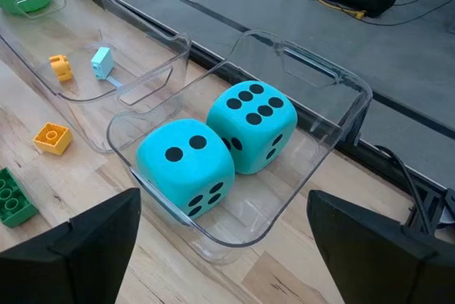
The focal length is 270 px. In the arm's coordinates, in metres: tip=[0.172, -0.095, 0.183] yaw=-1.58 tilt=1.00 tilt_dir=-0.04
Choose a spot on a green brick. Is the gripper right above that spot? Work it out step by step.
Green brick: at (15, 209)
Spot straight below the gripper: (202, 293)
Error right in the image ~ -0.201 m
Error up in the image ~ 0.074 m
Image right, in the arm's axes = (cos(yaw), sin(yaw)) = (cos(-1.58), sin(-1.58)) = (-0.009, -1.000)
Image up, in the arm's axes = (-sin(yaw), cos(yaw)) = (1.000, -0.009)
Move = error right * image right + error up * image up = -0.201 * (-0.009, -1.000) + 0.074 * (1.000, -0.009) = (0.076, 0.200) m
Goal = tip + move = (0.172, -0.095) + (0.076, 0.200) = (0.248, 0.105) m
Length of the move = sqrt(0.076**2 + 0.200**2) = 0.214 m
Lined up (within 0.02 m)? 0.214 >= 0.02, so no
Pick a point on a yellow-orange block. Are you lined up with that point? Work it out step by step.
Yellow-orange block: at (52, 139)
Spot straight below the gripper: (202, 293)
Error right in the image ~ -0.191 m
Error up in the image ~ 0.170 m
Image right, in the arm's axes = (cos(yaw), sin(yaw)) = (cos(-1.58), sin(-1.58)) = (-0.009, -1.000)
Image up, in the arm's axes = (-sin(yaw), cos(yaw)) = (1.000, -0.009)
Move = error right * image right + error up * image up = -0.191 * (-0.009, -1.000) + 0.170 * (1.000, -0.009) = (0.172, 0.189) m
Goal = tip + move = (0.172, -0.095) + (0.172, 0.189) = (0.344, 0.094) m
Length of the move = sqrt(0.172**2 + 0.189**2) = 0.256 m
Lined up (within 0.02 m)? 0.256 >= 0.02, so no
